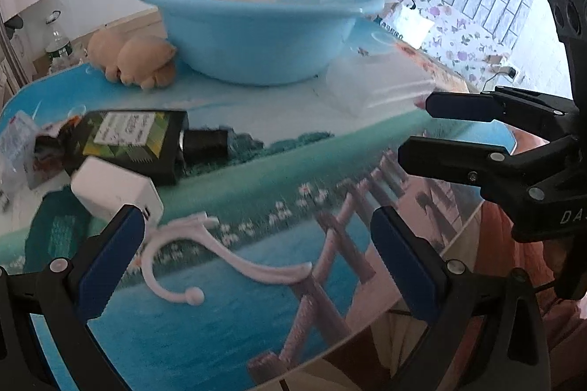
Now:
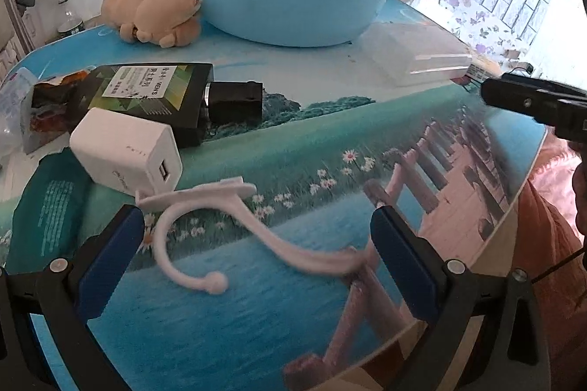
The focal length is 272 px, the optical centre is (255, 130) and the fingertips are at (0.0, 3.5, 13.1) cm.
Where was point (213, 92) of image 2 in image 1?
[186, 139]
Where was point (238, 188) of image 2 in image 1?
[205, 223]
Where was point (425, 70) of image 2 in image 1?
[383, 101]
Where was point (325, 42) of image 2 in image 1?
[292, 80]
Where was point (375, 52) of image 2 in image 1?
[337, 87]
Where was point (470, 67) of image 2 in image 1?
[433, 92]
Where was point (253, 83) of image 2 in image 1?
[220, 132]
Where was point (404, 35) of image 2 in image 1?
[365, 69]
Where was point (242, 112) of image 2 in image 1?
[212, 155]
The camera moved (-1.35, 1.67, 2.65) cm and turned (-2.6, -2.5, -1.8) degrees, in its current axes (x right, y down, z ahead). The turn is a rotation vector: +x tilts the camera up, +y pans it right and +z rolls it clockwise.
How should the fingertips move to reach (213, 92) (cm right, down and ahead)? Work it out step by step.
Same point in image 1: (186, 139)
Lens distortion: small
Without the rotation = (186, 139) rotated by (2.6, 2.5, 1.8) degrees = (198, 125)
Parallax in y = 125 − 92 = 33 px
Pixels from centre = 125 − 130 = -5 px
Depth = (focal length × move down − pixels from centre × move ahead) / parallax = (272 × 1.67 − (-5) × 2.65) / 33 = (454.24 − (-13.25)) / 33 = 467.49 / 33 = 14.2 cm
Right of the camera = (x − centre x) × depth / focal length = (213 − 255) × 14.2 / 272 = -2.2 cm
Down from the camera = (y − centre y) × depth / focal length = (92 − 130) × 14.2 / 272 = -2.0 cm
Offset = (right, down, depth) − fingertips = (-2.2, -2.0, 14.2) − (0.0, 3.5, 13.1) = (-2.2, -5.5, 1.1) cm
Would closing now pinch that exact spot? no
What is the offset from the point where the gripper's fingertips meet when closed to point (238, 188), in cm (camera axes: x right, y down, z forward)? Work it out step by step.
Same point in image 1: (205, 223)
Lens distortion: too large to triangulate
Depth by eye ≈ 11.9 cm
Right of the camera = (x − centre x) × depth / focal length = (238 − 255) × 11.9 / 272 = -0.7 cm
Down from the camera = (y − centre y) × depth / focal length = (188 − 130) × 11.9 / 272 = 2.5 cm
Offset = (right, down, depth) − fingertips = (-0.7, 2.5, 11.9) − (0.0, 3.5, 13.1) = (-0.7, -1.0, -1.2) cm
Would closing now pinch that exact spot? maybe
